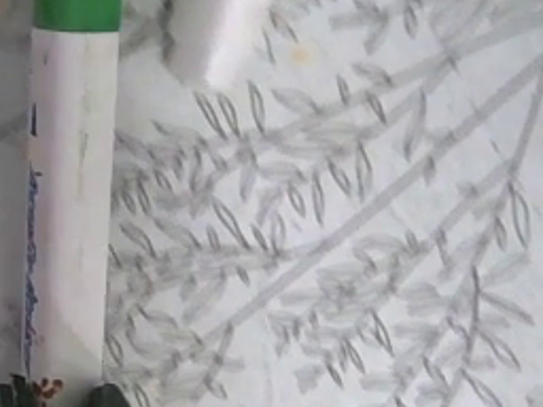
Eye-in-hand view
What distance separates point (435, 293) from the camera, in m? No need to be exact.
0.15
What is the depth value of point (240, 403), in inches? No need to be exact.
6
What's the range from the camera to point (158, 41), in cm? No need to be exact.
14
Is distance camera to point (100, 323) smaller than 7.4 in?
Yes
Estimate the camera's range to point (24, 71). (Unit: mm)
135
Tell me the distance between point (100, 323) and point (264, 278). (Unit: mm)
27
